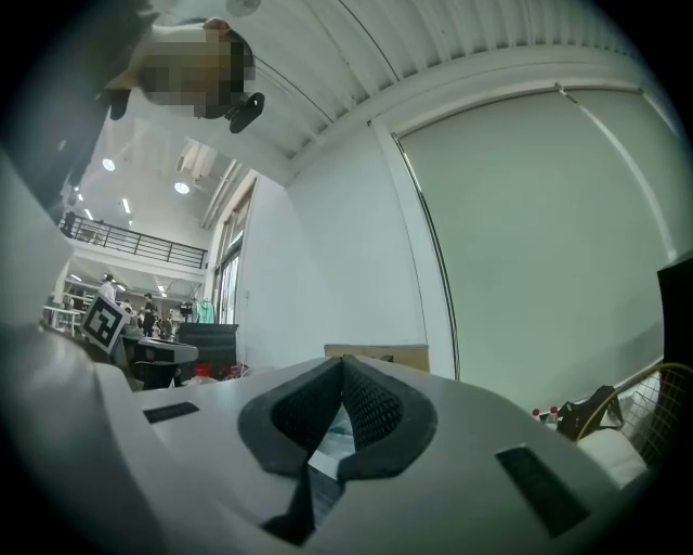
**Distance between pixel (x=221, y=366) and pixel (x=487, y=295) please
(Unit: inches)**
74.8

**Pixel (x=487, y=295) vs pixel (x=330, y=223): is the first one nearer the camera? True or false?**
True.

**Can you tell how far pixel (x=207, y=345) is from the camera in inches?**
41.2

